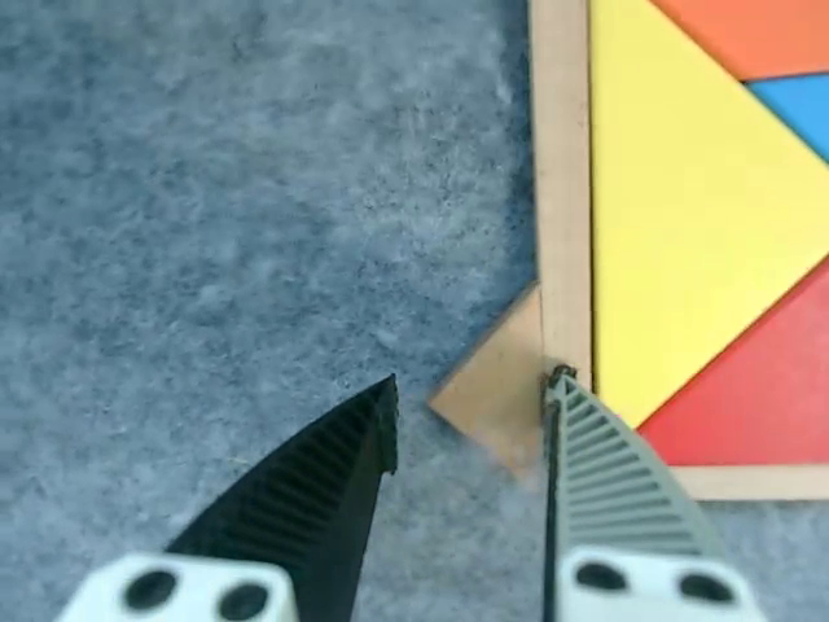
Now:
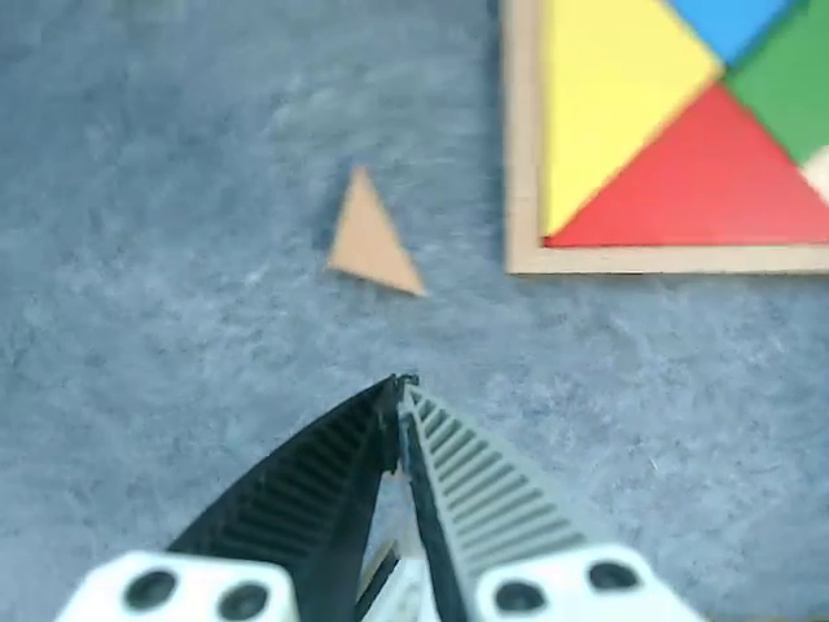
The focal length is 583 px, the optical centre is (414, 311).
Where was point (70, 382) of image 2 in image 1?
out of view
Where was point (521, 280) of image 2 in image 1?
hidden
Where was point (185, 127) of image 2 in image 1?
[73, 314]
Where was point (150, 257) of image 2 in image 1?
[43, 482]
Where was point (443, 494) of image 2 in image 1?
on the gripper
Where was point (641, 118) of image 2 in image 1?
[751, 295]
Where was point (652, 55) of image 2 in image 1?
[767, 203]
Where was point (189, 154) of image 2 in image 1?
[82, 350]
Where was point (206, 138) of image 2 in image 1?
[103, 327]
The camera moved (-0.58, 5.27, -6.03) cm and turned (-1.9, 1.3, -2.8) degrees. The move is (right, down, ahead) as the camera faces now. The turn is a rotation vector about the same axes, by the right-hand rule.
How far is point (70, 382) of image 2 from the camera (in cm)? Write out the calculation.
In image 1: out of view, so can't triangulate
Depth ≈ 22.6 cm
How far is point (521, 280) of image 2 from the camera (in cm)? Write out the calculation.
In image 1: hidden, so can't triangulate
Depth ≈ 20.0 cm
